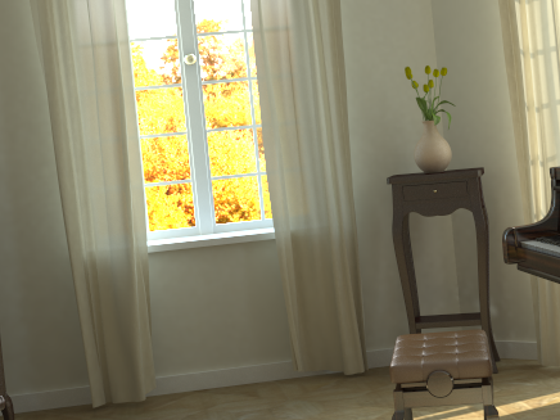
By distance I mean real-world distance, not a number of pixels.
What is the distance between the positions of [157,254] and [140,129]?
2.62 feet

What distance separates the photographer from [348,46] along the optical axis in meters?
6.62

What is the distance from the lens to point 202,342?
21.7ft

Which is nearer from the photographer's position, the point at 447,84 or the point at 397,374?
the point at 397,374

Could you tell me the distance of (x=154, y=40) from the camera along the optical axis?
268 inches

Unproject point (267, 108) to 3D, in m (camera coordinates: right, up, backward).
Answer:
(-0.07, 0.57, -6.41)

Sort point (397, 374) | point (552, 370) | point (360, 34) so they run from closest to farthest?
point (397, 374)
point (552, 370)
point (360, 34)

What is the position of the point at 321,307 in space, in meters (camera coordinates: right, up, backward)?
(0.24, -0.56, -6.54)

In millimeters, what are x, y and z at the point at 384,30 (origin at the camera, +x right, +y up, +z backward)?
(616, 1058, -6642)

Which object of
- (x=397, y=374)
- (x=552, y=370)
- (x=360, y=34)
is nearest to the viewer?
(x=397, y=374)

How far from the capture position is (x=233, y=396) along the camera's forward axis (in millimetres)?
6370

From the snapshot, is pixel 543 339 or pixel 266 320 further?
pixel 266 320

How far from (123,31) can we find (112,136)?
0.59m

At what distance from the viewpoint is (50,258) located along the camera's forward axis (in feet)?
21.3

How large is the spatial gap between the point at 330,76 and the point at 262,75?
0.39 metres

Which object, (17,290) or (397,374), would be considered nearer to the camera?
(397,374)

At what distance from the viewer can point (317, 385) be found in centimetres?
641

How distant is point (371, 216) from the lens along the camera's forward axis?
6693mm

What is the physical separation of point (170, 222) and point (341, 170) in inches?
44.0

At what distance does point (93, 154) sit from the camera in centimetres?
634

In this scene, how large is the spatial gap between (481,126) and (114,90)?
210 centimetres

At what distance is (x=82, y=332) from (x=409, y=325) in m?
1.80

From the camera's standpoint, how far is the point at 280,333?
667 cm
